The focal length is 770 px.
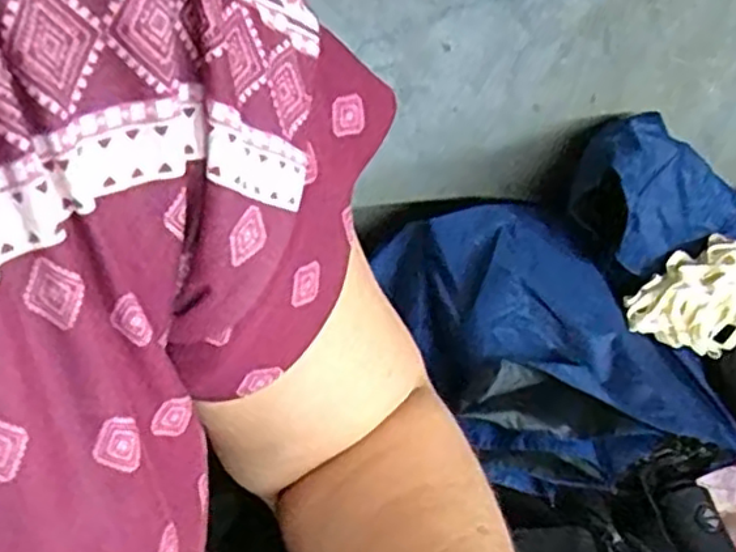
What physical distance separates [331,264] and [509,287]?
22.7 centimetres

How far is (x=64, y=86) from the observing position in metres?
0.166

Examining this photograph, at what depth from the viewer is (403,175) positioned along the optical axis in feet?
1.754

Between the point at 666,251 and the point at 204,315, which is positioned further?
the point at 666,251

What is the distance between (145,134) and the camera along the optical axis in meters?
0.179

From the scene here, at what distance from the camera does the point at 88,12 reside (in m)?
0.166

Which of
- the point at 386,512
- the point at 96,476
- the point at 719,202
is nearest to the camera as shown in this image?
the point at 96,476

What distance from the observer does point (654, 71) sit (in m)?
0.508

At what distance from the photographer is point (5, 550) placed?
18.1 cm

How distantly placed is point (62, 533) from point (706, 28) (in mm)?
475

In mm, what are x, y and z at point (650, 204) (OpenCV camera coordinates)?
(185, -46, 499)

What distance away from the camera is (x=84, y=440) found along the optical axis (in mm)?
188

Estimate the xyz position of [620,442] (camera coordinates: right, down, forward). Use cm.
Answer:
(13.9, 9.2, 41.3)

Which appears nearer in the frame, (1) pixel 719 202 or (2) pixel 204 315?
(2) pixel 204 315

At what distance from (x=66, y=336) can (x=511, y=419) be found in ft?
0.941

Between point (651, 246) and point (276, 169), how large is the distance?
1.203ft

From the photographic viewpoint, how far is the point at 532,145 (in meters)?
0.538

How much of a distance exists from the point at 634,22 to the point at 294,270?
352 millimetres

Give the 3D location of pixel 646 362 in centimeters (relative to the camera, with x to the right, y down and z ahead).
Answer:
(16.3, 5.1, 43.9)

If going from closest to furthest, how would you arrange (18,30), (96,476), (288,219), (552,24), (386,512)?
1. (18,30)
2. (96,476)
3. (288,219)
4. (386,512)
5. (552,24)

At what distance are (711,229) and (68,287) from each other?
46.9cm

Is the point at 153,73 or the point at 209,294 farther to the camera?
the point at 209,294

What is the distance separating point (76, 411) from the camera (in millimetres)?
185
